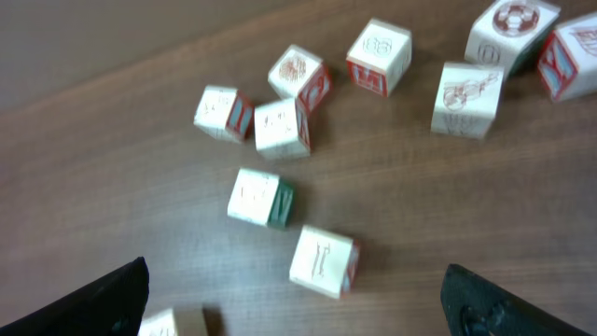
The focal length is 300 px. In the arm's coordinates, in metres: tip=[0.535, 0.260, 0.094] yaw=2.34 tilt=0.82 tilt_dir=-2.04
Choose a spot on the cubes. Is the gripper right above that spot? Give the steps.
Cubes: at (322, 261)
Going straight down, the gripper lands at: (340, 276)
Gap right in the image ≈ -0.009 m
Gap up in the image ≈ 0.008 m
Image right, in the arm's axes = (cos(yaw), sin(yaw)) = (cos(2.34), sin(2.34)) = (-0.696, 0.718)
Image up, in the arm's axes = (-sin(yaw), cos(yaw)) = (-0.718, -0.696)
Move = gap right * image right + gap up * image up = -0.009 * (-0.696, 0.718) + 0.008 * (-0.718, -0.696) = (0.001, -0.012) m
New position = tip + move = (0.535, 0.260) + (0.001, -0.012) = (0.536, 0.248) m
Distance to move = sqrt(0.001^2 + (-0.012)^2) = 0.012 m
Lined up (within 0.02 m)? 0.012 < 0.02, so yes
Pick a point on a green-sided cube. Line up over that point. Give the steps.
Green-sided cube: at (259, 198)
Going straight down, the gripper lands at: (340, 276)
Gap right in the image ≈ -0.049 m
Gap up in the image ≈ 0.046 m
Image right, in the arm's axes = (cos(yaw), sin(yaw)) = (cos(2.34), sin(2.34)) = (-0.696, 0.718)
Image up, in the arm's axes = (-sin(yaw), cos(yaw)) = (-0.718, -0.696)
Move = gap right * image right + gap up * image up = -0.049 * (-0.696, 0.718) + 0.046 * (-0.718, -0.696) = (0.001, -0.067) m
New position = tip + move = (0.535, 0.260) + (0.001, -0.067) = (0.536, 0.193) m
Distance to move = sqrt(0.001^2 + (-0.067)^2) = 0.067 m
Lined up already (within 0.02 m)? 0.067 >= 0.02, so no
